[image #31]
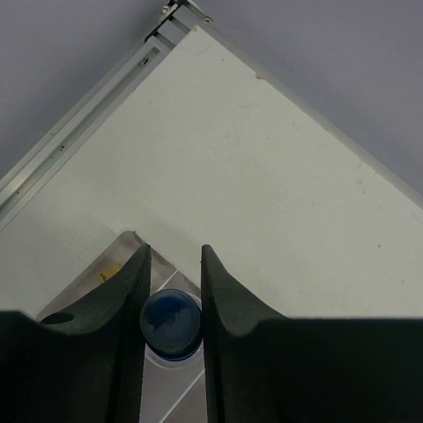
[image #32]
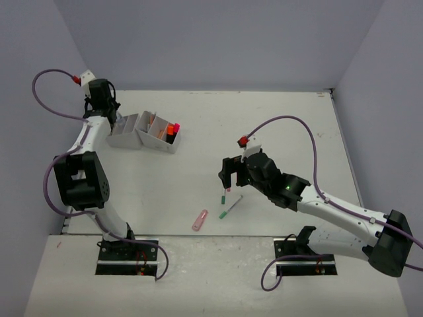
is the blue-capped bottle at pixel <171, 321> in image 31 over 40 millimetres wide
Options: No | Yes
No
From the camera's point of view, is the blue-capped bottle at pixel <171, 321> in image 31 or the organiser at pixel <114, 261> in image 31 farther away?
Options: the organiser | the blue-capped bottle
the organiser
